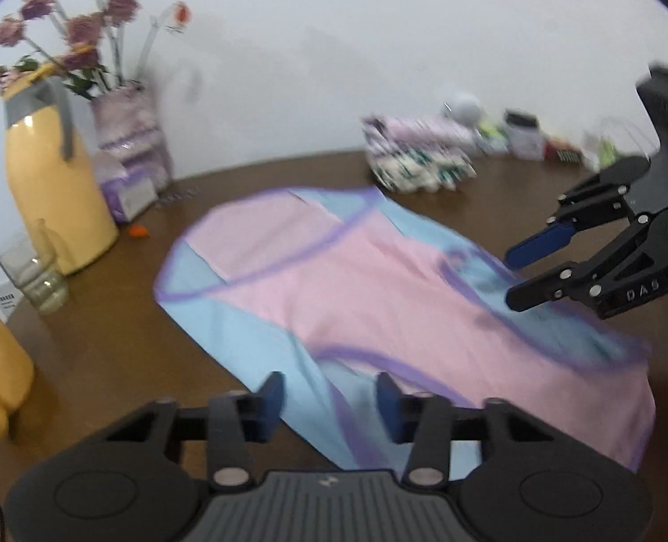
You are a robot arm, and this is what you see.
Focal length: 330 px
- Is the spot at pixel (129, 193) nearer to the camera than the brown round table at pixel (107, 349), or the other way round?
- the brown round table
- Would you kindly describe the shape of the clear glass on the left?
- It is a roughly cylindrical tumbler with an open top.
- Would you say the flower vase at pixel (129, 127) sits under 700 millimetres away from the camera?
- yes
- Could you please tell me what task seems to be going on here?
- The robot seems to be handling or folding a piece of clothing laid out on a table.
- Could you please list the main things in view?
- In view are a pink and blue garment with purple trim, a brown table, a yellow jug, a vase of flowers, a clear glass, a bundle of patterned fabric, some small items at the back, and black robot grippers.
